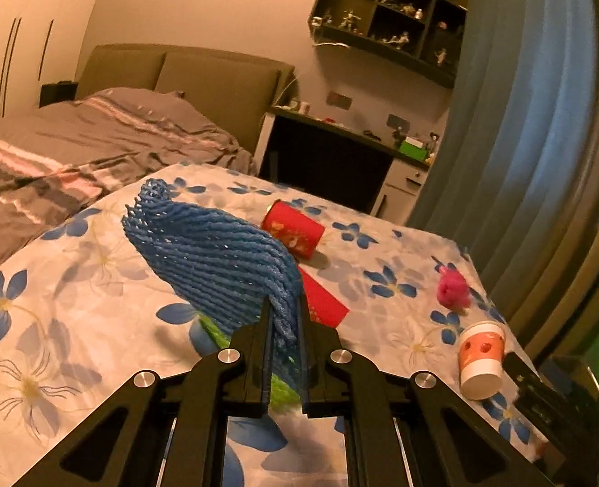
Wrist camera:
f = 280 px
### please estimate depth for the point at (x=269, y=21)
58.2 inches

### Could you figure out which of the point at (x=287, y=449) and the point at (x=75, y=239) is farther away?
The point at (x=75, y=239)

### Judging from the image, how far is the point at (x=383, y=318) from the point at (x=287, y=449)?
8.8 inches

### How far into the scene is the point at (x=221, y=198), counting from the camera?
19.9 inches

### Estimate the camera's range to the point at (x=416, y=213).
54.4 inches

